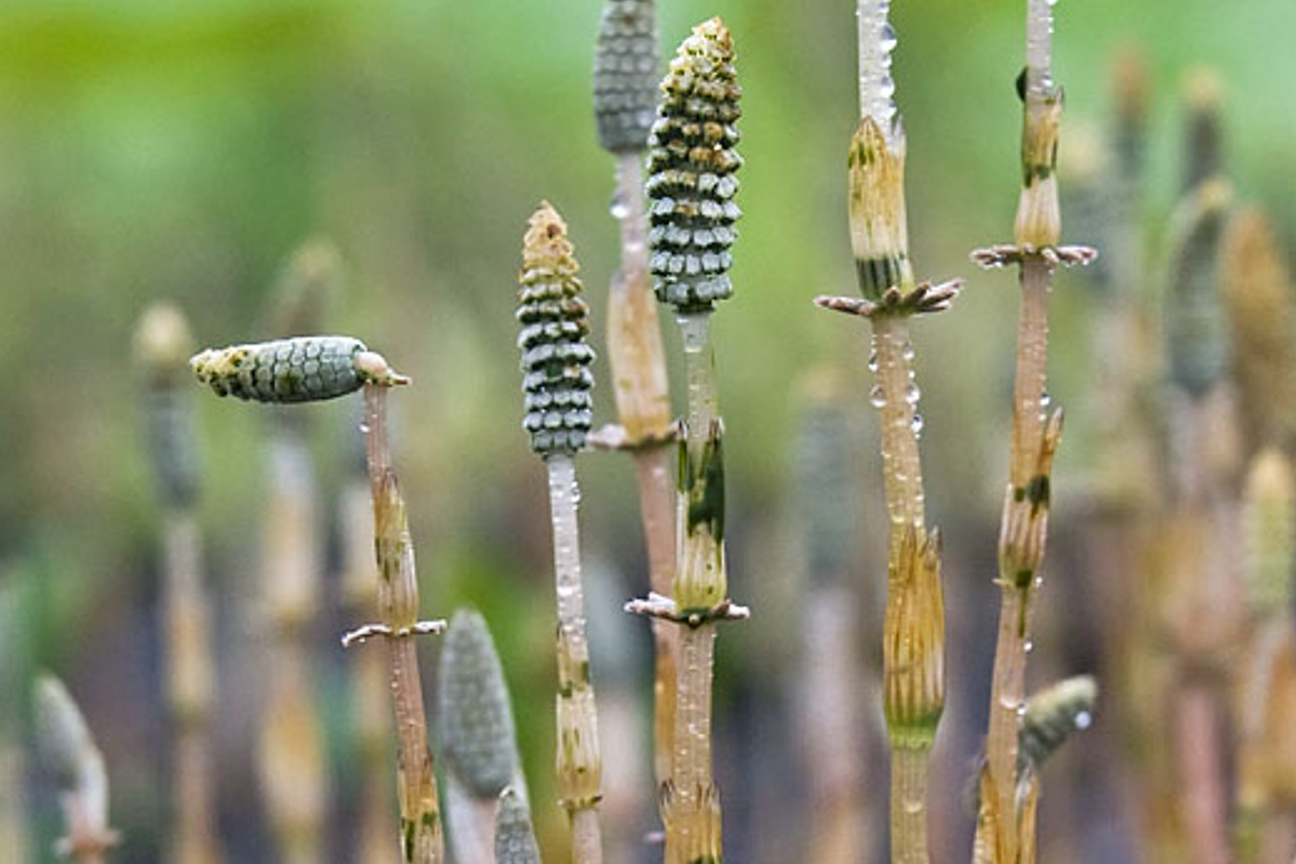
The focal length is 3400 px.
| the green spore cone located at column 695, row 173 measured width | 0.7 cm. |
| real length of the green spore cone located at column 695, row 173 | 2.5 cm. |
